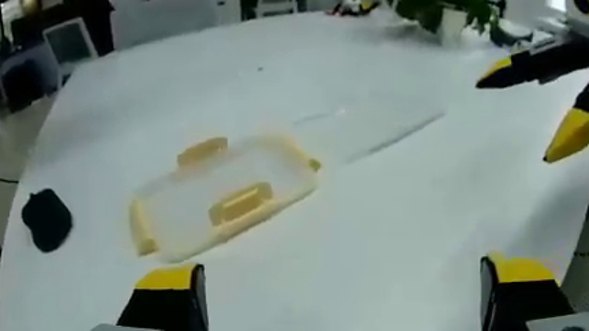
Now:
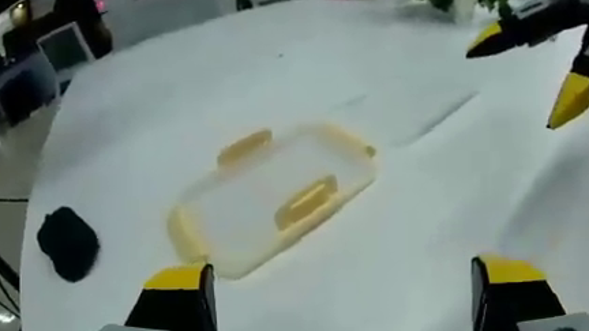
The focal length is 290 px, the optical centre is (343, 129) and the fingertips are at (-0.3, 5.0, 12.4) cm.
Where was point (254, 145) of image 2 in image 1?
[210, 150]
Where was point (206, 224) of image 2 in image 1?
[159, 216]
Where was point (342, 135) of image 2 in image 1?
[292, 148]
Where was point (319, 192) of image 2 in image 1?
[252, 196]
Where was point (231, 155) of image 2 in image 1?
[188, 158]
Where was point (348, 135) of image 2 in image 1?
[296, 148]
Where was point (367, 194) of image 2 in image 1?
[306, 202]
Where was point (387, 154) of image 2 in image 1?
[334, 168]
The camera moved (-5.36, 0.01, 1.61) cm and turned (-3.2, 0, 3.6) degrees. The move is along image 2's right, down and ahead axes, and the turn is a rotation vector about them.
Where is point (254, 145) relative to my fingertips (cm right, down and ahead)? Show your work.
In image 1: (210, 150)
Lens distortion: too large to triangulate
Estimated depth: about 27.1 cm
Right of the camera: about -8.7 cm
Down from the camera: about 1.5 cm
Offset = (right, down, depth) - fingertips = (-8.7, 1.5, 27.1) - (-0.3, 5.0, 12.4) = (-8.4, -3.5, 14.7) cm
Would closing now pinch that exact spot? no
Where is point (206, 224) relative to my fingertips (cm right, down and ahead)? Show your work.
In image 1: (159, 216)
Lens distortion: too large to triangulate
Estimated depth: about 21.7 cm
Right of the camera: about -11.7 cm
Down from the camera: about 8.1 cm
Offset = (right, down, depth) - fingertips = (-11.7, 8.1, 21.7) - (-0.3, 5.0, 12.4) = (-11.4, 3.1, 9.3) cm
Would closing now pinch that exact spot? no
